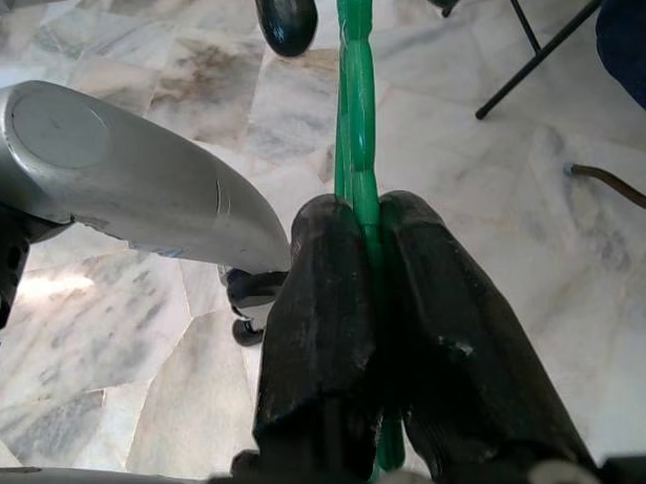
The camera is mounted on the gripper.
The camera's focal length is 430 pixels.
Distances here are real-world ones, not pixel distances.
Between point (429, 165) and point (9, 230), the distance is 92.8 centimetres.
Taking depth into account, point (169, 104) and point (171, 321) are 58.5 centimetres apart.
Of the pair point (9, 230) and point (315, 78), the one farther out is point (315, 78).
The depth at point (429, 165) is 103.6 centimetres.
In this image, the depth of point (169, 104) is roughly 111.0 centimetres.
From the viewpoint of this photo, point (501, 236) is 92.9 centimetres away.
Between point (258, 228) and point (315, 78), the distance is 79.6 centimetres.
